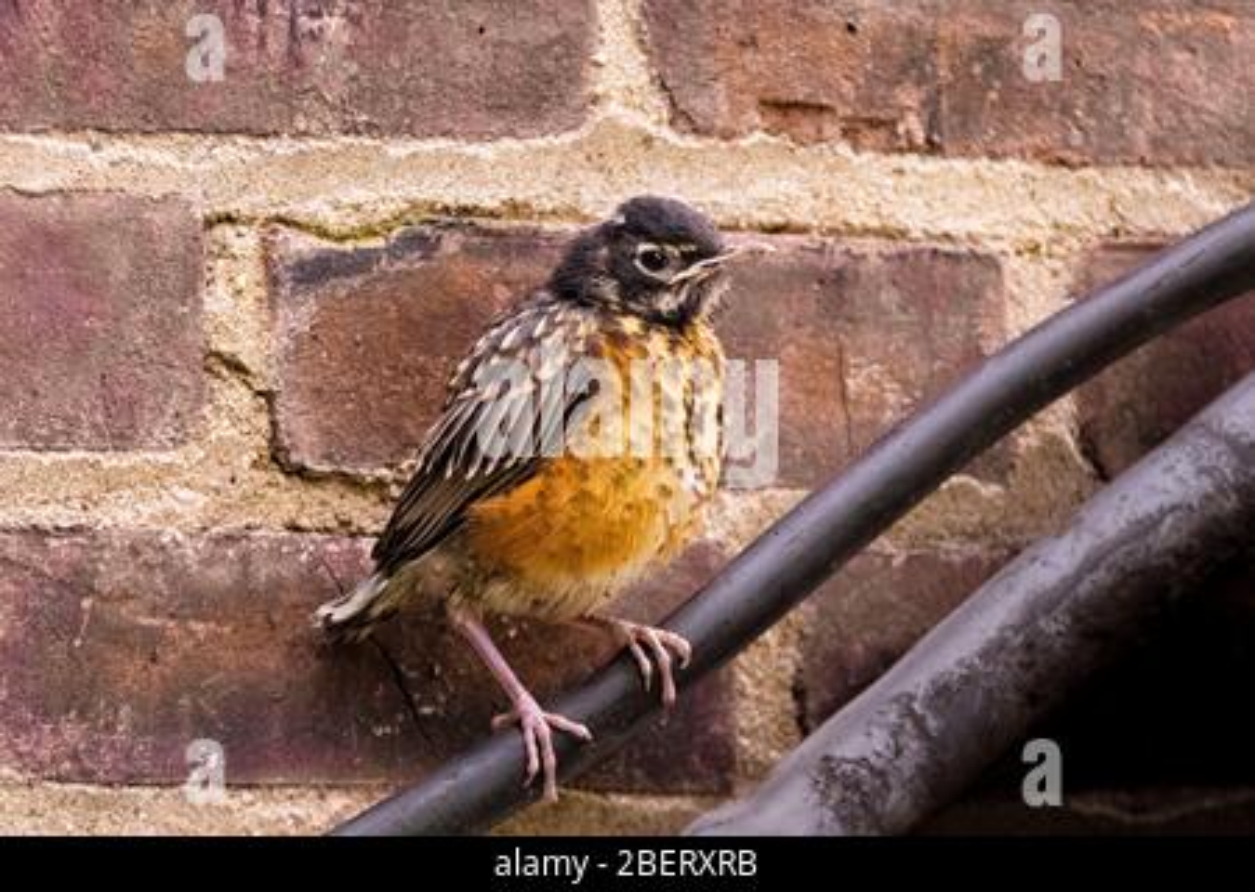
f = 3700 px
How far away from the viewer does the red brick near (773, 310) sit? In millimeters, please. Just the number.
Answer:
1024
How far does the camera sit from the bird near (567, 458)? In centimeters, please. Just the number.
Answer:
102.6
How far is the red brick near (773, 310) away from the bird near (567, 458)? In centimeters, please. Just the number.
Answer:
7.0
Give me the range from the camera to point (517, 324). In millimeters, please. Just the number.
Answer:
1017
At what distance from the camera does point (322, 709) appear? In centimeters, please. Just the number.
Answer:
97.5
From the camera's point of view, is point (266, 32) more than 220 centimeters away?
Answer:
No
